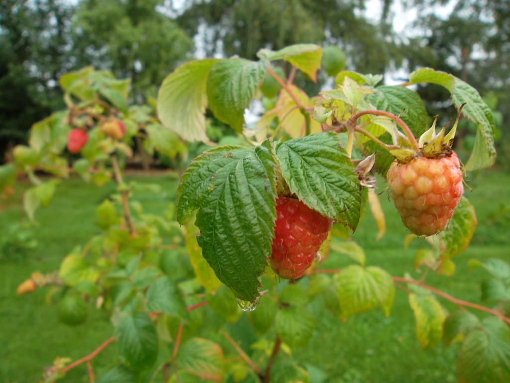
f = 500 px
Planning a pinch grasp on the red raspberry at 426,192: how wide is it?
I'd say 0.8 inches.
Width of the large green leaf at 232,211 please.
1.0 inches wide.
